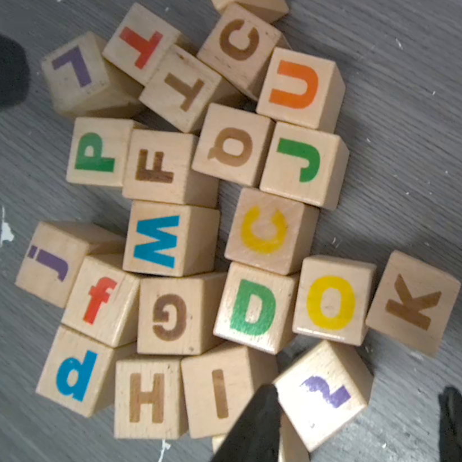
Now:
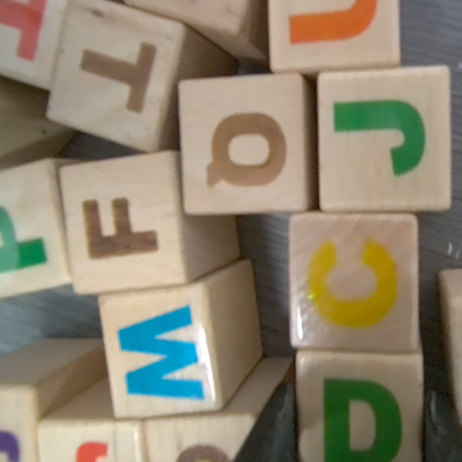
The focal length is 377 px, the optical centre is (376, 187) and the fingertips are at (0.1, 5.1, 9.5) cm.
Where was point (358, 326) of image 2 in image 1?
[261, 252]
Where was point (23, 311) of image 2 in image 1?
[78, 203]
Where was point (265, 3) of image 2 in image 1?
[264, 78]
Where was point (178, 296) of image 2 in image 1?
[174, 209]
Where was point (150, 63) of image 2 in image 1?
[199, 89]
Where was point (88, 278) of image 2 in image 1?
[131, 188]
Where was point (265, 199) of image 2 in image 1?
[233, 173]
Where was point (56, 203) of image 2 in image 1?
[127, 144]
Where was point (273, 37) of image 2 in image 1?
[261, 96]
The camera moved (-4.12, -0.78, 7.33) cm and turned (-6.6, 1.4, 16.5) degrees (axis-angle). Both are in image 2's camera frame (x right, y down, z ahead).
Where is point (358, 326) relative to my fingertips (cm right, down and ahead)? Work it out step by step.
Same point in image 1: (261, 252)
Lens distortion: small
With the camera's turn undone = (261, 252) rotated by (6.6, -1.4, -16.5) degrees = (270, 240)
Parallax in x = 270 - 358 = -88 px
Pixels from centre = 270 - 376 = -106 px
Depth = (focal length · move right - pixels from centre · move ahead) / parallax = (377 · (-4.12) - (-106) · 7.33) / (-88) = (-1553.24 - (-776.98)) / (-88) = -776.26 / (-88) = 8.8 cm
Right of the camera ≈ -0.4 cm
Down from the camera ≈ 3.0 cm
From the fingertips = (right, down, depth) - fingertips = (-0.4, 3.0, 8.8) - (0.1, 5.1, 9.5) = (-0.5, -2.1, -0.7) cm
Would closing now pinch that exact spot? no
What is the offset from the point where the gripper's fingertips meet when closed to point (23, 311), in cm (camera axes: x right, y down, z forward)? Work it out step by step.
Same point in image 1: (78, 203)
Lens distortion: small, but non-square pixels can throw off triangulation
Estimated depth ≈ 12.6 cm
Right of the camera ≈ -11.8 cm
Down from the camera ≈ 3.9 cm
From the fingertips = (right, down, depth) - fingertips = (-11.8, 3.9, 12.6) - (0.1, 5.1, 9.5) = (-11.9, -1.2, 3.1) cm
Would closing now pinch that exact spot? no
